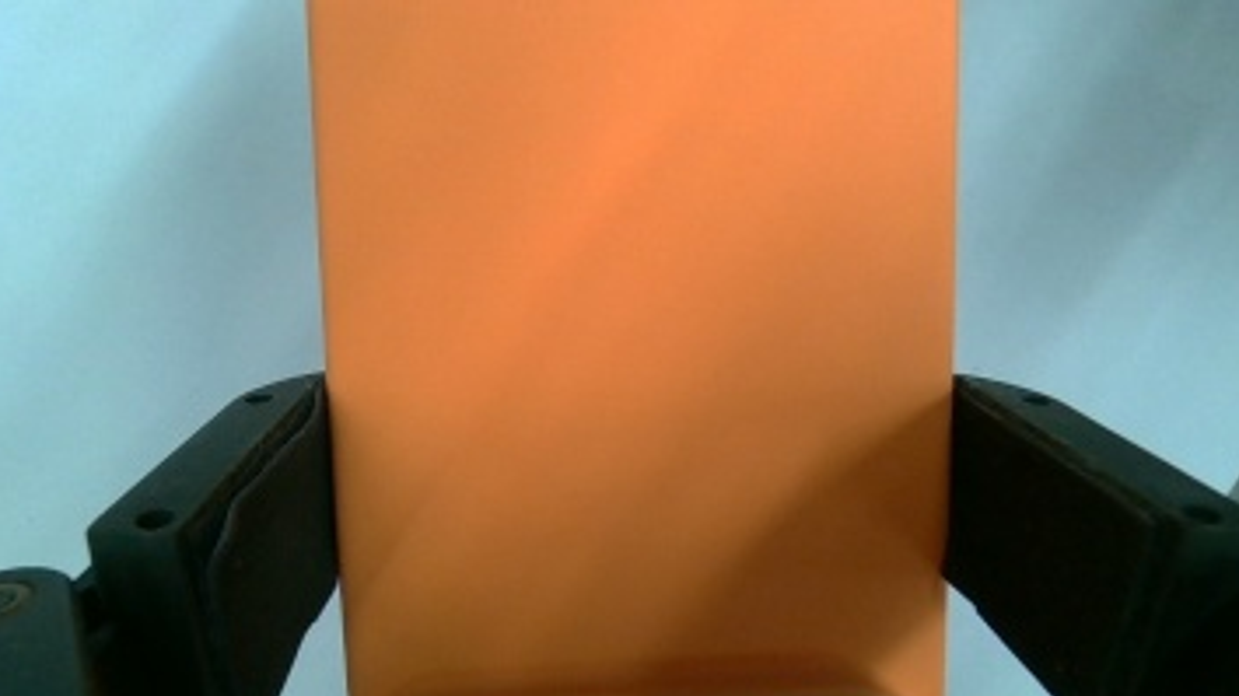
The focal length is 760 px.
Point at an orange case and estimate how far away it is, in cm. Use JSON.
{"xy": [635, 183], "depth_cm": 8.2}
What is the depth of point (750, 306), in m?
0.083
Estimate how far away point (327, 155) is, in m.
0.081
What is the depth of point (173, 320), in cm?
15.4
